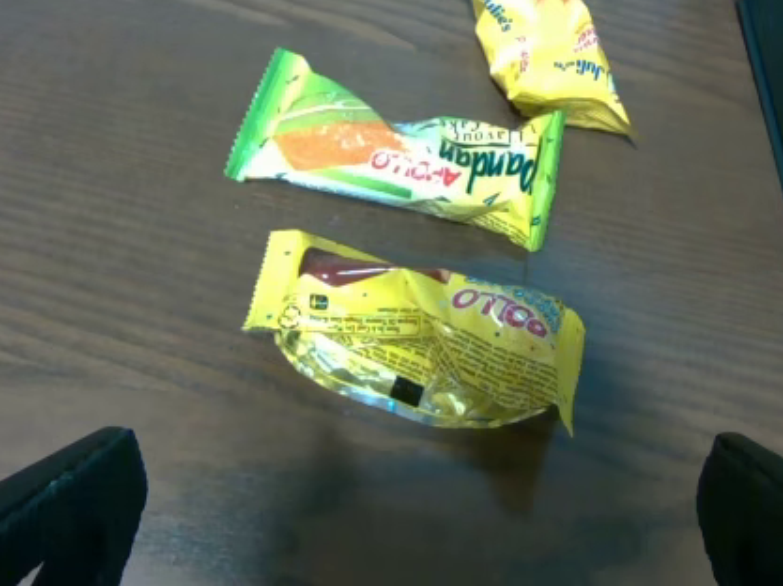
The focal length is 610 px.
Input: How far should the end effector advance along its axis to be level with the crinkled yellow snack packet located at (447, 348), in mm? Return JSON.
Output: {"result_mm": 82}
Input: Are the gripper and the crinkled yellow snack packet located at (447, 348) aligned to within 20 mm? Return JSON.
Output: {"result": false}
